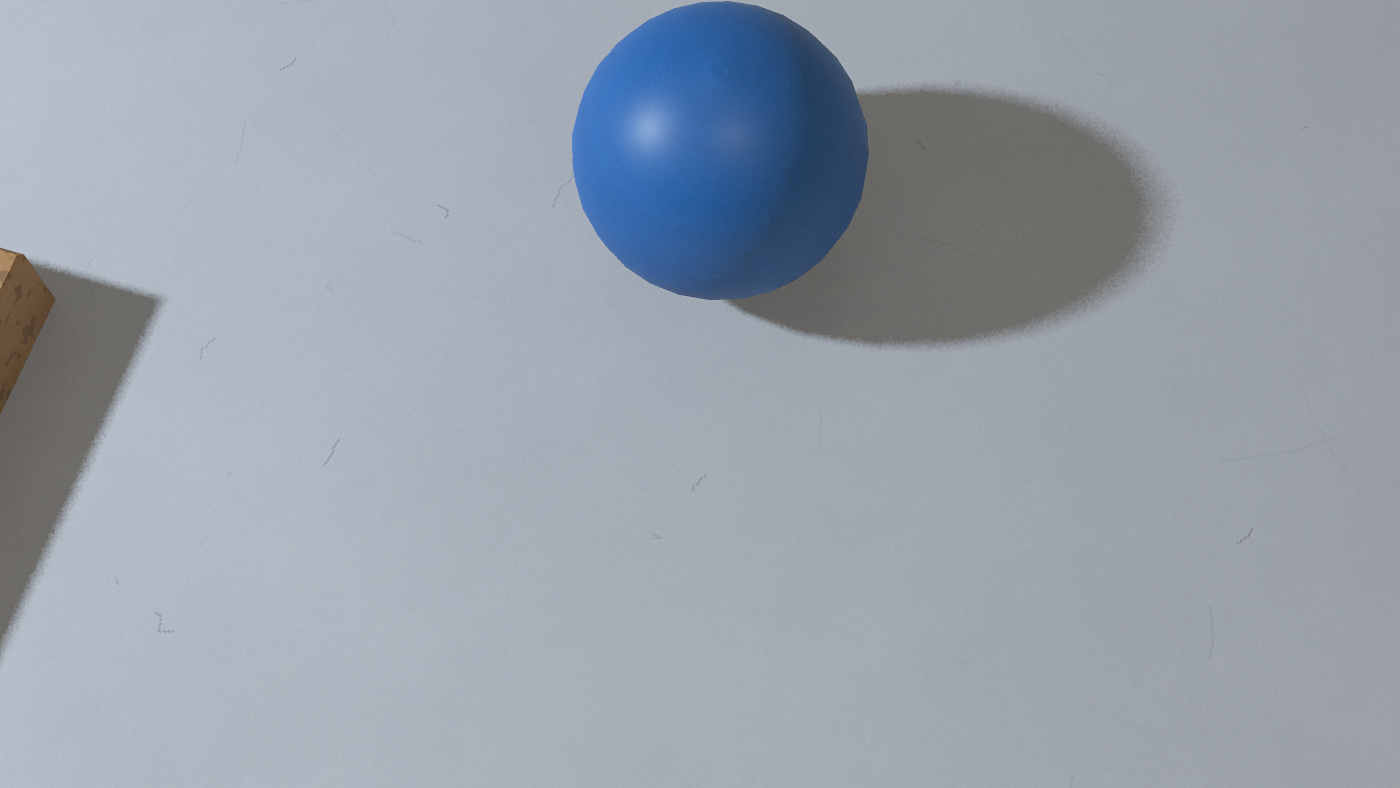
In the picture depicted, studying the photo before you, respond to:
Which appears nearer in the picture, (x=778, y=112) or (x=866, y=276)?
(x=778, y=112)

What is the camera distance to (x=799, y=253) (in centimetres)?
36.5

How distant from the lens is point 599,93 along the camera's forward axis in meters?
0.363

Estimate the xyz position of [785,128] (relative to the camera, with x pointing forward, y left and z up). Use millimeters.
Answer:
(352, -15, 47)

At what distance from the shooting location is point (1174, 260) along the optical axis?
400 mm

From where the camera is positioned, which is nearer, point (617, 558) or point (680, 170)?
point (680, 170)

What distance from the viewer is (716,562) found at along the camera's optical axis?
376mm

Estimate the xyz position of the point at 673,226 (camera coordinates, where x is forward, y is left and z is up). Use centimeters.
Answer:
(35.7, 0.5, 3.0)

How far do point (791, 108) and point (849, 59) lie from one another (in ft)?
0.233

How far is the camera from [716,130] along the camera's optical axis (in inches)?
13.78

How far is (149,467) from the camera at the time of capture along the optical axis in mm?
384

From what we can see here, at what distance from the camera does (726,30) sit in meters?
0.358

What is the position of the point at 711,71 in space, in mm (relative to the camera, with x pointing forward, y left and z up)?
(352, -2, 58)

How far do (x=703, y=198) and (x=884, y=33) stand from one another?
90 millimetres

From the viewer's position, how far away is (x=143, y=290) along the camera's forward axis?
1.311 feet

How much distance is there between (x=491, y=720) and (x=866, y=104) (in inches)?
5.93

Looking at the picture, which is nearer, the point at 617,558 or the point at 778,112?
the point at 778,112

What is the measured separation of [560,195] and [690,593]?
0.295ft

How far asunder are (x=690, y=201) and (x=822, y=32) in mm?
86

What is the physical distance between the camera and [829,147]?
14.10 inches

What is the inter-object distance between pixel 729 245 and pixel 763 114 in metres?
0.024
